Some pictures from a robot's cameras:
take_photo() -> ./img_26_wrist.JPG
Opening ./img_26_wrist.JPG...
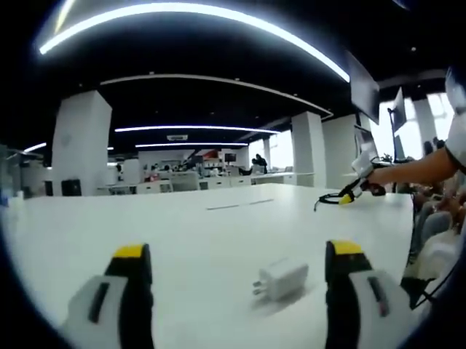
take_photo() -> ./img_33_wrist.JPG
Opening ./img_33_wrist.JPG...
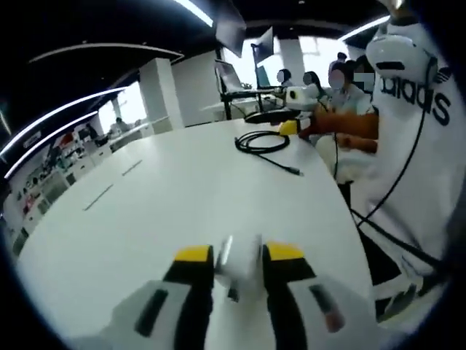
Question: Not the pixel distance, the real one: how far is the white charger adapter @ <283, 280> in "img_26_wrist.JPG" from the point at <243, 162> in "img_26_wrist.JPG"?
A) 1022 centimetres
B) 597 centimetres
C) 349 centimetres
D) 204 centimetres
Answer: B

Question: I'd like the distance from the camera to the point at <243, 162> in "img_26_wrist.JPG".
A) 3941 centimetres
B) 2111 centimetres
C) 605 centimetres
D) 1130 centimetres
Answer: C

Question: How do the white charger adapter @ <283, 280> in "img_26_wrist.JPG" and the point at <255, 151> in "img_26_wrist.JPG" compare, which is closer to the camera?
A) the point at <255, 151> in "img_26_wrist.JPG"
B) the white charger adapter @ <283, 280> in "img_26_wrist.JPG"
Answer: B

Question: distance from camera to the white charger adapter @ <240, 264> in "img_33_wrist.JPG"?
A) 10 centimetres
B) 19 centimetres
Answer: A

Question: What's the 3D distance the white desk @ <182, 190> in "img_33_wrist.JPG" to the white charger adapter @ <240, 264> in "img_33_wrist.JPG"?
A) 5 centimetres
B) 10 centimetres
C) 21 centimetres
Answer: C

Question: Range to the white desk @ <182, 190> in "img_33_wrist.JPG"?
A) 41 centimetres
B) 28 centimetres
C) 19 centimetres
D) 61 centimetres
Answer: B

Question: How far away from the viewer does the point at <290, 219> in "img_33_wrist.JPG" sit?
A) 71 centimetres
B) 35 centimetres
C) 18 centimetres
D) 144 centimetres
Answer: C

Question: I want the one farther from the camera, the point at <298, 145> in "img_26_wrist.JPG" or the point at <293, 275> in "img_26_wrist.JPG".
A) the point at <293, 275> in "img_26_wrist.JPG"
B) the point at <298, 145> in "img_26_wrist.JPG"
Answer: B

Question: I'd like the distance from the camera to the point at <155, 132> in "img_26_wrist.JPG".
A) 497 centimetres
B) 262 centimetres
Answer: A

